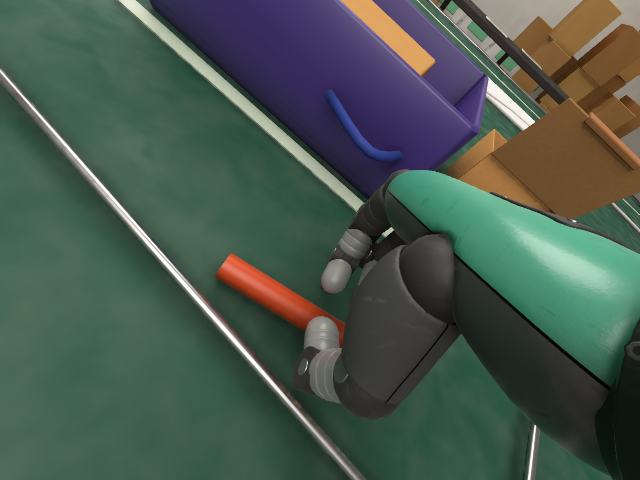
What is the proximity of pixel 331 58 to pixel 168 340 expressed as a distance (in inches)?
10.57

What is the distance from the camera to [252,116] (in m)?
0.315

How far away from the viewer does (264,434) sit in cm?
17.4

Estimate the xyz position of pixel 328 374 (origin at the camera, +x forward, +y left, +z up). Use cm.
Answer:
(13.3, -0.4, -6.1)

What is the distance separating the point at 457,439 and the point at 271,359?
0.570 feet

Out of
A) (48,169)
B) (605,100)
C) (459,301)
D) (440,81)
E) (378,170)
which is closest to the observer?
(459,301)

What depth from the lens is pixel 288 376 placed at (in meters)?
0.199

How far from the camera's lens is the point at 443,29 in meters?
1.293

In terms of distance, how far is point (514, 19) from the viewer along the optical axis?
476.4 centimetres

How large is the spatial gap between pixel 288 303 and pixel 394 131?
19.5 centimetres

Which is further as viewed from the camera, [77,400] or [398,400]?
[77,400]

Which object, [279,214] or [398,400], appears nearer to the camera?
[398,400]

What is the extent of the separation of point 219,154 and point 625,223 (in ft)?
5.030

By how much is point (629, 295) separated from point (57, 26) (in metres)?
0.393

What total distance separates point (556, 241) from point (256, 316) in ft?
0.590

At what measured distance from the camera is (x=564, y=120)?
327mm

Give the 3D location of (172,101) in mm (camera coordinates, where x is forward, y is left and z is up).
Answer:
(272, 137, 129)

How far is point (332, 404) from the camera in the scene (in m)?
0.204

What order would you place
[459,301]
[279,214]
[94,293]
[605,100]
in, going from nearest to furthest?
1. [459,301]
2. [94,293]
3. [279,214]
4. [605,100]

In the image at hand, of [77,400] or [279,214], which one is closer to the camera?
[77,400]

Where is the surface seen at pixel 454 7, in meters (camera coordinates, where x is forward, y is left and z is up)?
(3.957, -1.818, 3.143)

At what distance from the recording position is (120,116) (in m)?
0.236

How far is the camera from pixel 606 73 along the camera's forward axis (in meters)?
3.638
